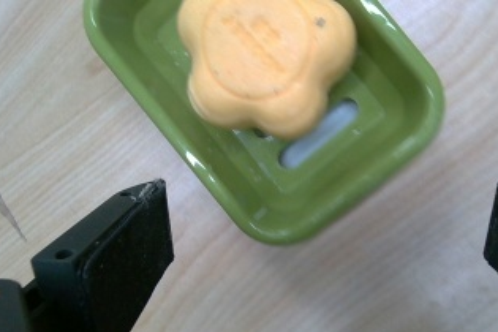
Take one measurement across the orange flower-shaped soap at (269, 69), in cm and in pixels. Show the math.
Actual span ≈ 5.3 cm
Edges: (192, 69), (347, 69)
Span in pixels = 347 − 192 = 155 px
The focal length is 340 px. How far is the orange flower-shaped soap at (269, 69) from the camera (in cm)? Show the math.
Depth = focal length × actual span ÷ span in pixels = 340 × 5.3 ÷ 155 = 11.6 cm
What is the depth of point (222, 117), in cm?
11.9
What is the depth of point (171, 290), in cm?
18.2
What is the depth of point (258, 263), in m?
0.17
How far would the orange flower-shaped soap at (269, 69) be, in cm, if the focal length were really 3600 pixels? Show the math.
Depth = focal length × actual span ÷ span in pixels = 3600 × 5.3 ÷ 155 = 123.1 cm
